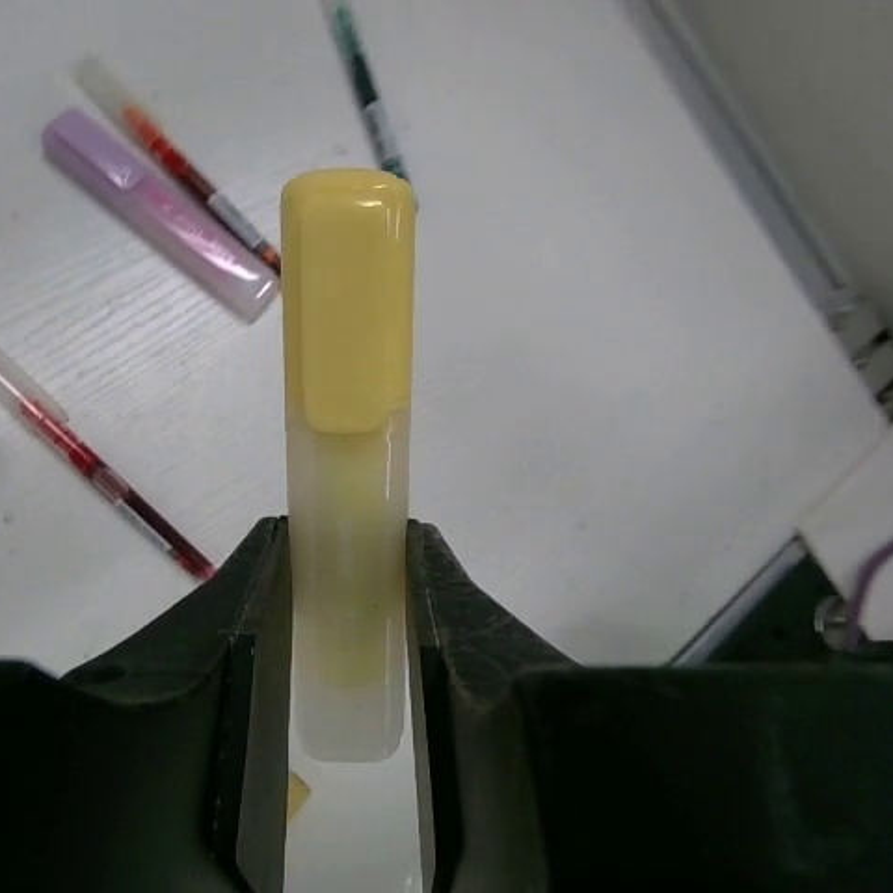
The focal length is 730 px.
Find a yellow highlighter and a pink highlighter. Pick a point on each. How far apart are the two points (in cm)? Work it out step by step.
Yellow highlighter: at (346, 218), depth ~ 12.7 cm
Pink highlighter: at (168, 218), depth ~ 32.2 cm
Offset across the image ~ 11.1 cm
Depth offset = 32.2 - 12.7 = 19.5 cm
Distance = sqrt(offset across the image**2 + depth offset**2) = sqrt(11.1**2 + 19.5**2) = 22.4 cm
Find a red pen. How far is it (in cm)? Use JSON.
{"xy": [2, 376], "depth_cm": 29.8}
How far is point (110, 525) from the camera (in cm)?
30.3
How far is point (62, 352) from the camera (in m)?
0.307
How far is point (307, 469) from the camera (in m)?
0.145
